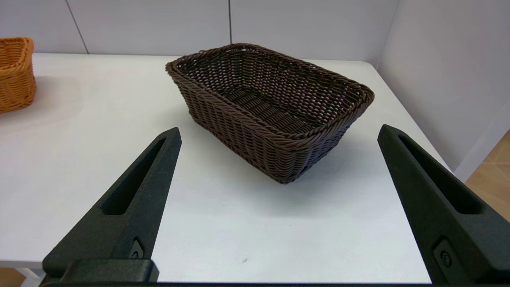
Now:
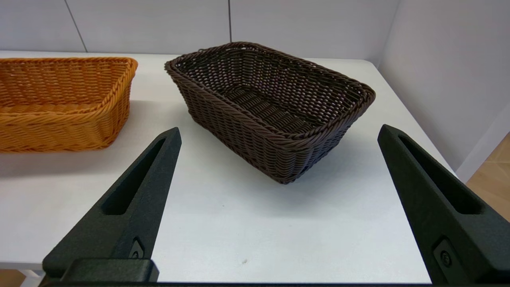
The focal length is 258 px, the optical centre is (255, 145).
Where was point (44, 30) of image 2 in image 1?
[45, 32]
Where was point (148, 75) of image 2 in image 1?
[148, 76]
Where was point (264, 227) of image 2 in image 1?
[264, 226]
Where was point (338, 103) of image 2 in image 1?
[338, 103]
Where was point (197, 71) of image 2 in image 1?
[198, 73]
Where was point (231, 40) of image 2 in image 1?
[231, 41]
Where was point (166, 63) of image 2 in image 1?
[167, 64]
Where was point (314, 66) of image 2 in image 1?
[313, 67]
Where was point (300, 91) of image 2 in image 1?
[300, 92]
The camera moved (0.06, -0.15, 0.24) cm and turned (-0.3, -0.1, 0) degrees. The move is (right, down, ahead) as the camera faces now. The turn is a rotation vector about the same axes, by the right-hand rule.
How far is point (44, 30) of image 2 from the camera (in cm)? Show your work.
Match in image 1: (45, 32)
Lens distortion: small
With the camera's turn undone = (45, 32) rotated by (0.3, 0.1, 0) degrees = (45, 31)
Parallax in x = 45 - 44 = 1 px, too small to triangulate
Estimated depth ≈ 69.3 cm
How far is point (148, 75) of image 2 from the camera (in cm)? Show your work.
Match in image 1: (148, 76)
Lens distortion: small
With the camera's turn undone = (148, 76) rotated by (0.3, 0.1, 0) degrees = (148, 75)
Parallax in x = 148 - 148 = 0 px, too small to triangulate
Estimated depth ≈ 60.1 cm
